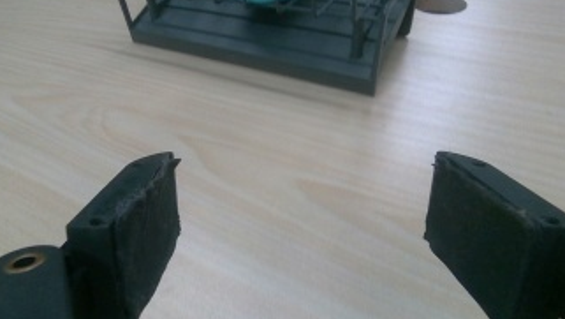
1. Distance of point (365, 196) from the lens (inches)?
8.0 in.
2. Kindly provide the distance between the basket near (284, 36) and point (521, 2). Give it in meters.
0.238 m.
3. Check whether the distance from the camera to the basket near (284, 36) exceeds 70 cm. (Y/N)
N.
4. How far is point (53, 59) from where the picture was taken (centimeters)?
33.4 cm.
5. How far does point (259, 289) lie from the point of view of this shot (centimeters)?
16.9 cm.
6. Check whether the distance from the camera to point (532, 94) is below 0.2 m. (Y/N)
N.
